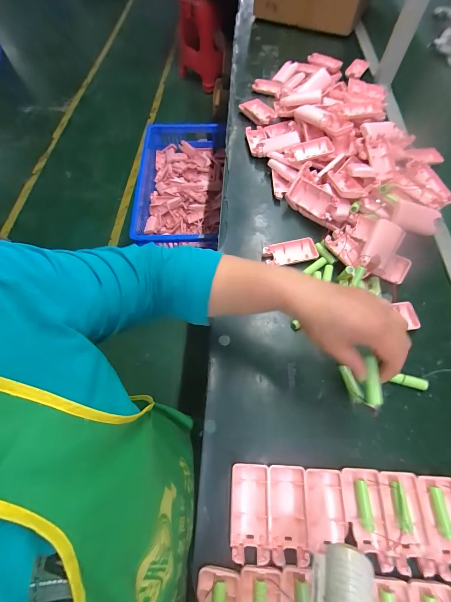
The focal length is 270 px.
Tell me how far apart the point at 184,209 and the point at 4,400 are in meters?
1.139

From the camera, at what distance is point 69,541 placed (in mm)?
180

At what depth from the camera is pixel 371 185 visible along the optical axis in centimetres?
48.7

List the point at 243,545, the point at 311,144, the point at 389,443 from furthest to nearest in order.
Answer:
the point at 311,144 > the point at 389,443 > the point at 243,545

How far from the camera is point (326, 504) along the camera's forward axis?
332mm

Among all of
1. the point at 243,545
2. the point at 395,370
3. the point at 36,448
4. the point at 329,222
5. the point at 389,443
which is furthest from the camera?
the point at 329,222

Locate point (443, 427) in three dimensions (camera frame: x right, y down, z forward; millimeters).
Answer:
(302, 175, 372)

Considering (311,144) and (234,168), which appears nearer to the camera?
(311,144)

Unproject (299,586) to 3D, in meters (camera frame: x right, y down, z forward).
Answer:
(0.080, 0.307, 0.290)

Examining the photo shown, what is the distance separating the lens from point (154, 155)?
4.313 ft

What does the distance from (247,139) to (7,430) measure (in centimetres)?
69.9

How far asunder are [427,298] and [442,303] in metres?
0.021

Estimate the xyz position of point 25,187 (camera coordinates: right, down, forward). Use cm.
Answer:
(-139.4, -78.8, 187.4)

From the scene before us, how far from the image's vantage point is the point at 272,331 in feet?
1.432

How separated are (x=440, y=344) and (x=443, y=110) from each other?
0.688m

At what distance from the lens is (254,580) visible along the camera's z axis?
0.980ft

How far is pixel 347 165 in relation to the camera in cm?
54.6

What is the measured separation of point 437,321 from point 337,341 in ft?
0.899

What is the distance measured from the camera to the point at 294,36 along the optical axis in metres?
0.896

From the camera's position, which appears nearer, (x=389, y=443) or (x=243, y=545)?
(x=243, y=545)

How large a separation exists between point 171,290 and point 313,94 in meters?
0.610

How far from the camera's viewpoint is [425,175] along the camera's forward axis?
514 mm

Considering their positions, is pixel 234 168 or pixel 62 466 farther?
pixel 234 168
